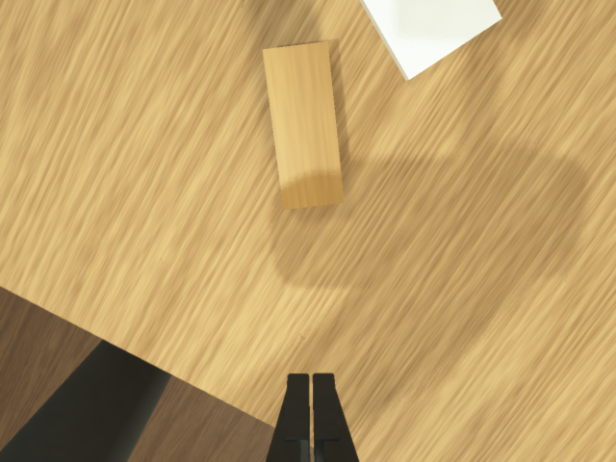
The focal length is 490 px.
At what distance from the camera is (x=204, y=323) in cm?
29.8

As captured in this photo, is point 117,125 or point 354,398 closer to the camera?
point 117,125

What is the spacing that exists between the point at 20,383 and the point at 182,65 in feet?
4.355

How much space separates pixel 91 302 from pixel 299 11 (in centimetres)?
20.7

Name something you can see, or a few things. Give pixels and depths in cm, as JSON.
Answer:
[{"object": "tile", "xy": [427, 28], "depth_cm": 25.1}, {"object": "block", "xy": [304, 124], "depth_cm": 24.2}]

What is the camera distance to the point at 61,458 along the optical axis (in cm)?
35.0

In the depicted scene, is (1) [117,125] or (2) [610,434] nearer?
(1) [117,125]

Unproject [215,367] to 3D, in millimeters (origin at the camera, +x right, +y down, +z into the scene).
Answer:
(-58, 85, 305)

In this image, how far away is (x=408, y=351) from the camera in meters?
0.303

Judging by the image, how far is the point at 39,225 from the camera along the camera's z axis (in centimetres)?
28.4

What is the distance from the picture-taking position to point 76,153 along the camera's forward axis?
0.275 m

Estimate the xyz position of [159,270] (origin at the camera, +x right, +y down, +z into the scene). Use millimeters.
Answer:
(-89, 24, 291)

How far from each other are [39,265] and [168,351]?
92 millimetres

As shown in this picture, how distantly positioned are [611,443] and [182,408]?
1.170 meters

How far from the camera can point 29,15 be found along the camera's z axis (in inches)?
10.15

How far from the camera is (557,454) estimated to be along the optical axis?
320 mm

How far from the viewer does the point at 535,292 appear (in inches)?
11.57

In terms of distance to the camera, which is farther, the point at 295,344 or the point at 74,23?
the point at 295,344
